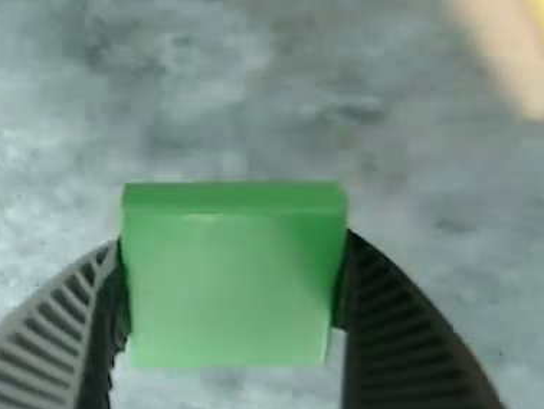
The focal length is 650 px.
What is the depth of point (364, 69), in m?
0.127
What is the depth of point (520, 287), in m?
0.161
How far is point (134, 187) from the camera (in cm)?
11.5
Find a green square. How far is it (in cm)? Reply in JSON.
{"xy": [232, 324], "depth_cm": 12.2}
